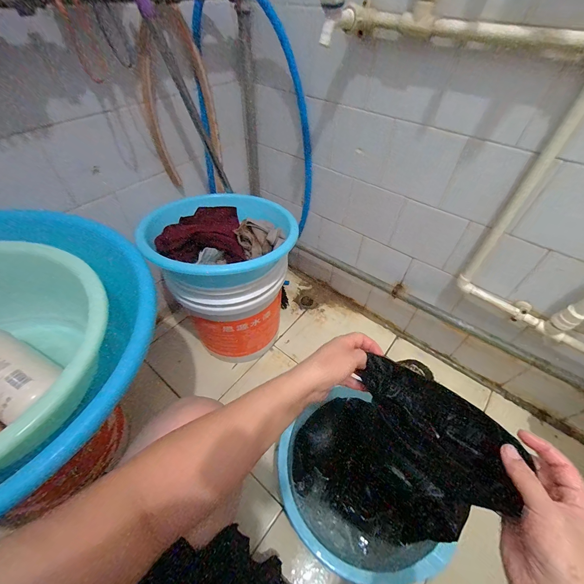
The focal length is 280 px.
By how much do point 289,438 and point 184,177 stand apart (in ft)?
2.44

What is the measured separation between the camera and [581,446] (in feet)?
2.35

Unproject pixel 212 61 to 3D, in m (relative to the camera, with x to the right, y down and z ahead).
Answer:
(-0.190, -0.552, 0.666)

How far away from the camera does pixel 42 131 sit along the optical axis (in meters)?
0.49

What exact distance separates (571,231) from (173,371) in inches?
39.85

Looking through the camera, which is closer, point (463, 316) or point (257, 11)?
point (257, 11)

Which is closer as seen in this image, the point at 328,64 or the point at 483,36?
the point at 483,36

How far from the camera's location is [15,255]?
44.5 centimetres

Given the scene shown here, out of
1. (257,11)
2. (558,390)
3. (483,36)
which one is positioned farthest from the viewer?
(558,390)

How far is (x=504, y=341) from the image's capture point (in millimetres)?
736

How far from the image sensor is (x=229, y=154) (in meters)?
0.89

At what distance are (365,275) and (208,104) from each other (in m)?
0.65

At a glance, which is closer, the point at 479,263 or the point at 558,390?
the point at 479,263

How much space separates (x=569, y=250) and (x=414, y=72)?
44.0 cm

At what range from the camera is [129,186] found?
2.306ft

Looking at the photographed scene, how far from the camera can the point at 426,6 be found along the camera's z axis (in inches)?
17.30

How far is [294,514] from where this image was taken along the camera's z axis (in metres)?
0.53

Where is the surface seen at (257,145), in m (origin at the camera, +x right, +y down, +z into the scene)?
(-0.102, -0.433, 0.822)

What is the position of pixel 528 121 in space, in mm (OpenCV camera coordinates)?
(392, -282, 460)

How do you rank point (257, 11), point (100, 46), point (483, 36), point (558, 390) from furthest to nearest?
point (558, 390)
point (257, 11)
point (100, 46)
point (483, 36)

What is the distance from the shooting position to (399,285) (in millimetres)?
818

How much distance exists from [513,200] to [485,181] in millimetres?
65

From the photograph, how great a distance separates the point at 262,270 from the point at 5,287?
1.432 feet
